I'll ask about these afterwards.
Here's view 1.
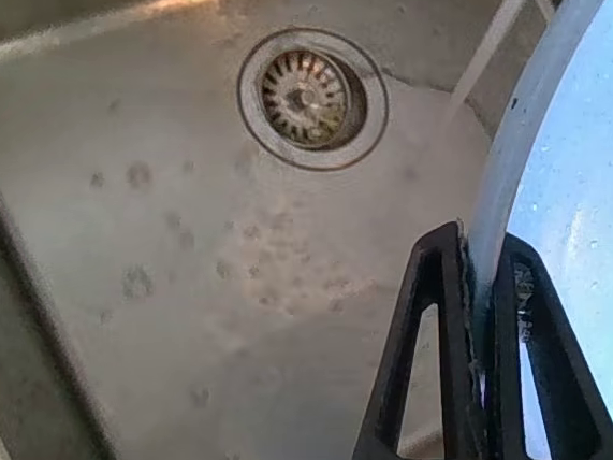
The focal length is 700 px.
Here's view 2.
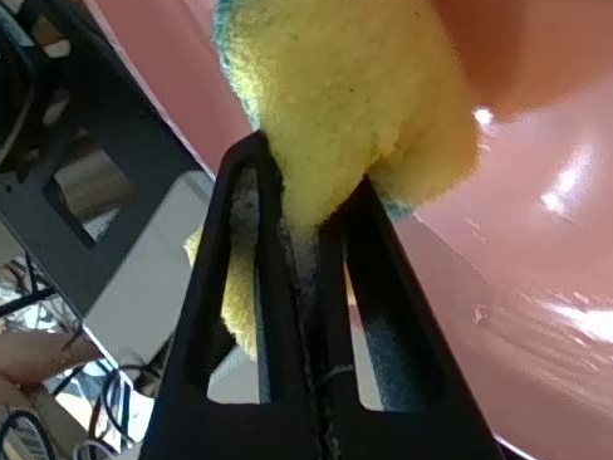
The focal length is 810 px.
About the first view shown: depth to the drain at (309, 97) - 21.1 inches
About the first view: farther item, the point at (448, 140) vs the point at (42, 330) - the point at (448, 140)
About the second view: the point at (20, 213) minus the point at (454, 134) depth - 15.0 inches
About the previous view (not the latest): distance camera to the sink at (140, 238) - 19.0 inches
